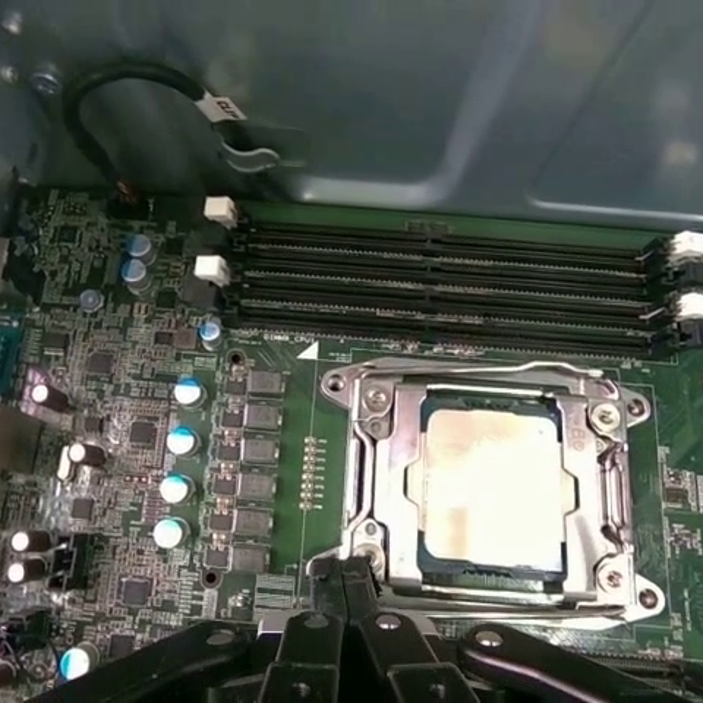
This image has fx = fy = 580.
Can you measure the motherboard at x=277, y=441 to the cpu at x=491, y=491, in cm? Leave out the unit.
6.4

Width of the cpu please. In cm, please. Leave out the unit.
4.5

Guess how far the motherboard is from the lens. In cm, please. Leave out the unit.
17.6

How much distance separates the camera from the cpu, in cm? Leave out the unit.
16.6

